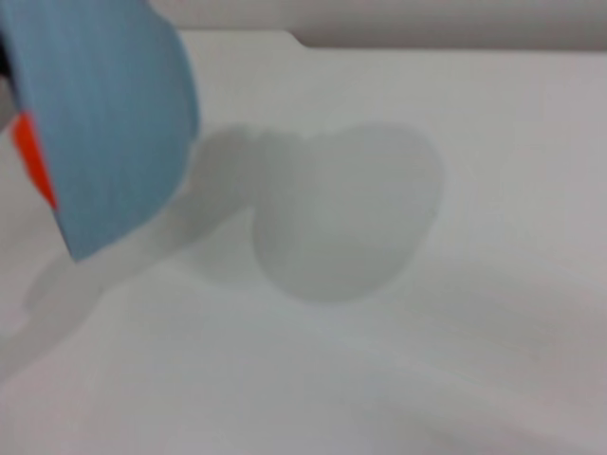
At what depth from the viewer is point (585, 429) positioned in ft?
0.87

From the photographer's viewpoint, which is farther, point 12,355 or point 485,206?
point 12,355

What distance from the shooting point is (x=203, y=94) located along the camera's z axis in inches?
22.25

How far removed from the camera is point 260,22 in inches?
22.79

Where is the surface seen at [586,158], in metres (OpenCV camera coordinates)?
(0.161, -0.041, 0.337)

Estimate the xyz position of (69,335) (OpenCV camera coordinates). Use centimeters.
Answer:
(-19.2, 8.5, 46.4)

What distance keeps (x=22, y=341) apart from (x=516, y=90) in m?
0.44

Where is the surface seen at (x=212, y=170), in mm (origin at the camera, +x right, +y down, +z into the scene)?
(-83, -50, 493)

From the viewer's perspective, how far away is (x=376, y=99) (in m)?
0.45

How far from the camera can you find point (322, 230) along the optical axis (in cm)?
40.0

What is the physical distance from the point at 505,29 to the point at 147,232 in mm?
330

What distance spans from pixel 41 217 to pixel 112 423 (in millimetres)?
269

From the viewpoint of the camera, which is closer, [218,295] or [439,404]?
[439,404]

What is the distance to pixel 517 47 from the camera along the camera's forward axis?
448mm

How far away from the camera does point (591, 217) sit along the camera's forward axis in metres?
0.32

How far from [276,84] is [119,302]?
23.2 cm

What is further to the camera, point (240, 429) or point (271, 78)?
point (271, 78)

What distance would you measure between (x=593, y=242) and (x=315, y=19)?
0.34 meters

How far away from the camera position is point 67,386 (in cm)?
43.5

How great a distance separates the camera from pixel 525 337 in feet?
0.98

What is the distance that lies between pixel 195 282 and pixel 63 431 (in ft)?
0.46
